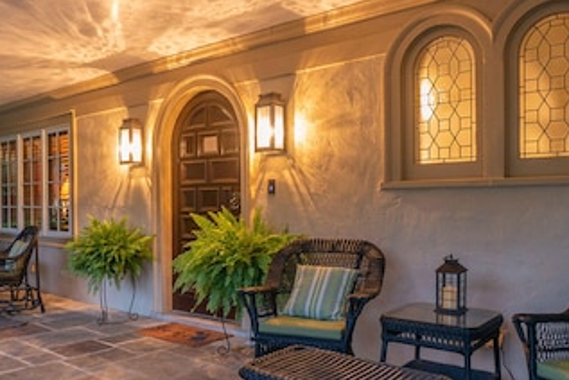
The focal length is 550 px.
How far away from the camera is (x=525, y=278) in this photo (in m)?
3.45

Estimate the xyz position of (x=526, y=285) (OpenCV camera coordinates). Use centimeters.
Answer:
(145, 58, 344)

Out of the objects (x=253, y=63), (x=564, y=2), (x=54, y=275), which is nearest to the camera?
(x=564, y=2)

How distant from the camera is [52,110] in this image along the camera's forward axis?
22.2 ft

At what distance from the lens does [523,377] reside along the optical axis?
348 centimetres

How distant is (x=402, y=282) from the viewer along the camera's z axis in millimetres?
3919

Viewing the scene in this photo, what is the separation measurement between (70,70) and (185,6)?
2.31 meters

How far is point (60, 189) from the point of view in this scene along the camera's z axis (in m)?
6.79

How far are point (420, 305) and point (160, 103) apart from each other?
3343 mm

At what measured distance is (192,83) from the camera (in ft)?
17.1

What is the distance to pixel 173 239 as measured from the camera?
18.1ft

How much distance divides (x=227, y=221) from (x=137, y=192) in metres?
1.80

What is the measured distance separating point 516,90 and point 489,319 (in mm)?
1444

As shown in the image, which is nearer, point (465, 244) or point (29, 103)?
point (465, 244)

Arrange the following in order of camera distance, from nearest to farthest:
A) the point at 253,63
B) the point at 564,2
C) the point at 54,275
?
the point at 564,2 → the point at 253,63 → the point at 54,275

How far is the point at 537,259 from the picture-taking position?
3408 mm

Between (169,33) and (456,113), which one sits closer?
(456,113)

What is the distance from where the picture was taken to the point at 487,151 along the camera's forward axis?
3553 mm

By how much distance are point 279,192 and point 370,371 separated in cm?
232

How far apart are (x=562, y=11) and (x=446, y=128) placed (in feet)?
3.13

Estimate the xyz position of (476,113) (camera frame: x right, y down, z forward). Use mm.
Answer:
(1241, -499, 3684)

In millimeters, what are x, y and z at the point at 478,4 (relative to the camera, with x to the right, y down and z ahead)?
(1224, -1186, 3600)

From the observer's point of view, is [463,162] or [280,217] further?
[280,217]
